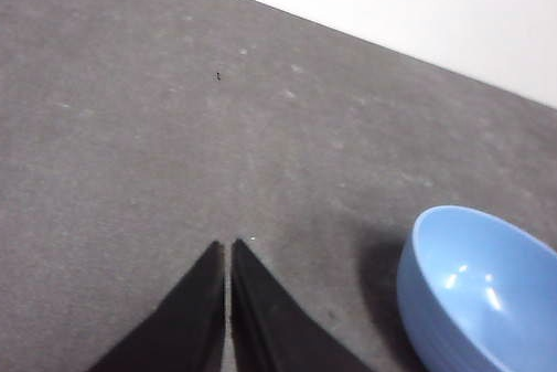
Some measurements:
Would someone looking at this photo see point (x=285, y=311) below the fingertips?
Yes.
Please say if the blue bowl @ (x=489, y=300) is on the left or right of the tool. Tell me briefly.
Right, as far as I can tell.
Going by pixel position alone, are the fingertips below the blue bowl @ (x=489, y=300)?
No.
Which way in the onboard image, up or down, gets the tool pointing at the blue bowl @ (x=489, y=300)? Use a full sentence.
It has to go down to point at the blue bowl @ (x=489, y=300).
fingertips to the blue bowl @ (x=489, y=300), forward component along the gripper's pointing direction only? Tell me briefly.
The blue bowl @ (x=489, y=300): 15.8 cm.
